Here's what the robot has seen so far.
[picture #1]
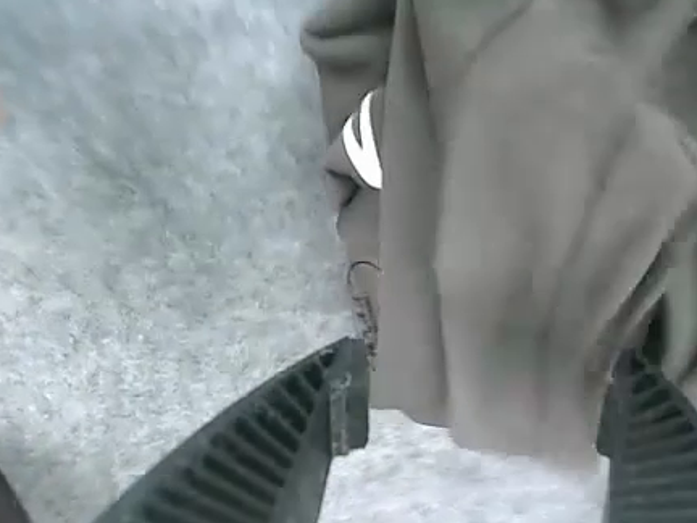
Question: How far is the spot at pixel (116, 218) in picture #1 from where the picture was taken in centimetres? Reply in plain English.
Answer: 21.3 centimetres, roughly.

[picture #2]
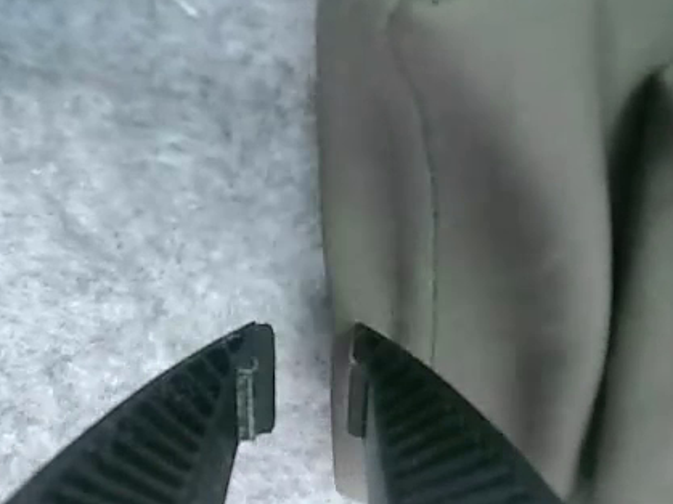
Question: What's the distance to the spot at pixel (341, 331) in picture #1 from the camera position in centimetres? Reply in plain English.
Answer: About 22.4 centimetres.

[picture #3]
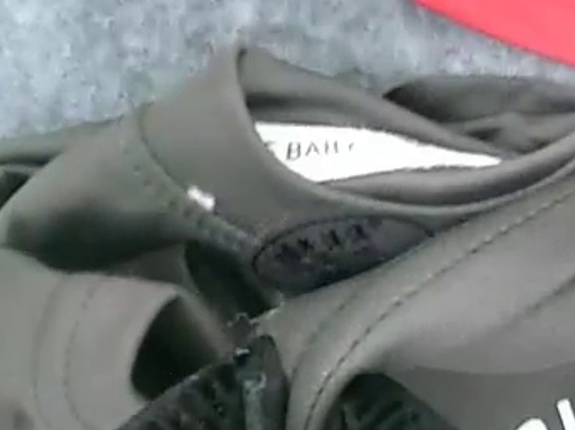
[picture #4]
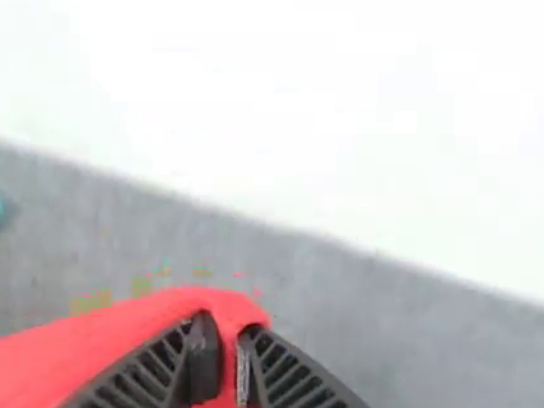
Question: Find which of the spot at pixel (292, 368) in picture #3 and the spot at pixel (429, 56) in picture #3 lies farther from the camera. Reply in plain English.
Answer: The spot at pixel (429, 56) in picture #3 is deeper.

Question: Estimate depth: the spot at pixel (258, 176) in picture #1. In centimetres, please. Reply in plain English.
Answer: It's about 20.5 centimetres away.

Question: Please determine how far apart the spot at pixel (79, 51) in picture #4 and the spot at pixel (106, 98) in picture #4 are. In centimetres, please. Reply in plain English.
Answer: My estimate is 3.9 centimetres.

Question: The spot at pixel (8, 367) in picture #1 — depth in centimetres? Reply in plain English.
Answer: Estimated at 23.6 centimetres.

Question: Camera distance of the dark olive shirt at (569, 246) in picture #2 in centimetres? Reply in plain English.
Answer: It's about 11.3 centimetres away.

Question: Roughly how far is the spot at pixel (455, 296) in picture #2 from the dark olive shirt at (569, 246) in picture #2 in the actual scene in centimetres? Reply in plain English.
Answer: approx 2.3 centimetres

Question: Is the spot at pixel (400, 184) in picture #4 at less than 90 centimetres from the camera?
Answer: Yes

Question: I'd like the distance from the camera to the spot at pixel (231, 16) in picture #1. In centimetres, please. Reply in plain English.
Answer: 18.6 centimetres.

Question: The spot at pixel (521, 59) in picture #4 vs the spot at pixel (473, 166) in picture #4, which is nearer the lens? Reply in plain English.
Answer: The spot at pixel (521, 59) in picture #4 is nearer.

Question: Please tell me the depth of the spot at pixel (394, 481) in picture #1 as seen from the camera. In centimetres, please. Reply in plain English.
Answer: It's about 24.7 centimetres away.

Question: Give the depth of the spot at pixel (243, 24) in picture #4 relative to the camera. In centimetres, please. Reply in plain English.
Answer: Roughly 35.4 centimetres.

